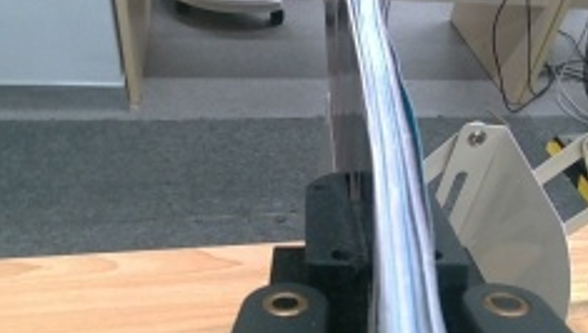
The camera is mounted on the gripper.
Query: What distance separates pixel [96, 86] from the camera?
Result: About 4.9 ft.
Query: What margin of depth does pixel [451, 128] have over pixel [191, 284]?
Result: About 4.2 ft.
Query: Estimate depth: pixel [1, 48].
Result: About 4.5 ft.
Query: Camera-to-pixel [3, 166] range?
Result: About 4.4 ft.
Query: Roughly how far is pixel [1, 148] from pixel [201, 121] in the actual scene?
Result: About 1.7 ft.
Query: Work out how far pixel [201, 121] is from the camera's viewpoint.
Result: About 5.1 ft.
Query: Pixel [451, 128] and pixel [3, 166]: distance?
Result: About 4.0 ft.
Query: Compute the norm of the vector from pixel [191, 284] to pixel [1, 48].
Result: About 4.1 ft.
